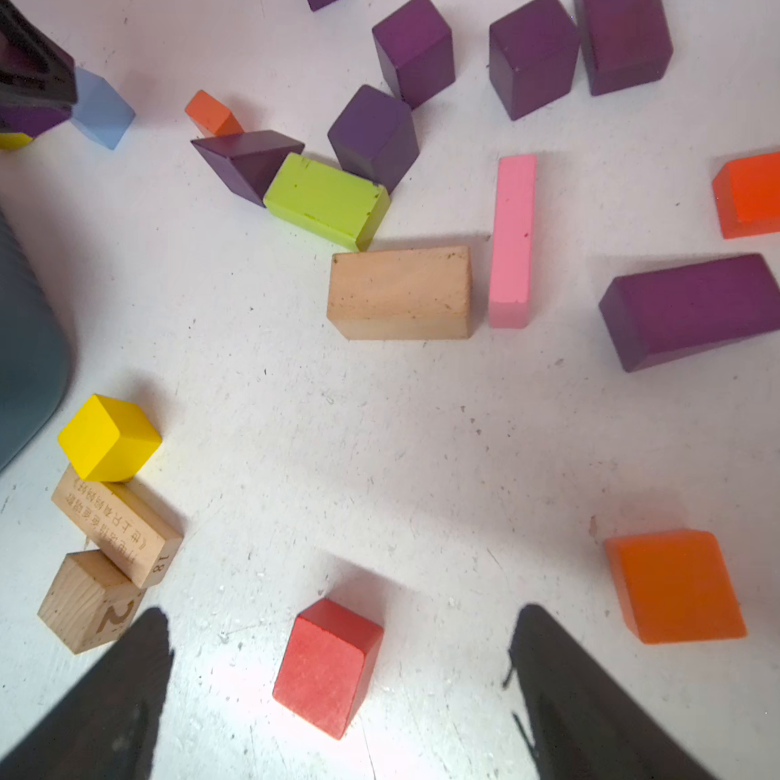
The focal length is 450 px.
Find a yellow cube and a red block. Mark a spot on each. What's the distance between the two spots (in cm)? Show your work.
Yellow cube: at (108, 441), depth ~ 22.4 cm
Red block: at (328, 663), depth ~ 17.0 cm
Gap across the image ~ 13.1 cm
Depth gap = 22.4 - 17.0 = 5.4 cm
Straight-line distance = sqrt(gap across the image**2 + depth gap**2) = sqrt(13.1**2 + 5.4**2) = 14.2 cm
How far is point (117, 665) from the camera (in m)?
0.08
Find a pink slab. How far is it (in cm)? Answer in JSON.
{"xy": [517, 171], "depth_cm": 18.9}
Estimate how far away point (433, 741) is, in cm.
17.9
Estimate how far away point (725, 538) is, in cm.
16.4
